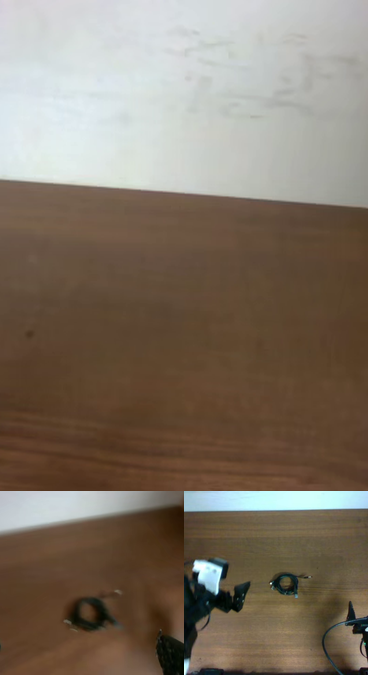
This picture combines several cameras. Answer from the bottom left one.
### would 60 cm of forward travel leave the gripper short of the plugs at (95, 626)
No.

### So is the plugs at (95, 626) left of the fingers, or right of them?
Right.

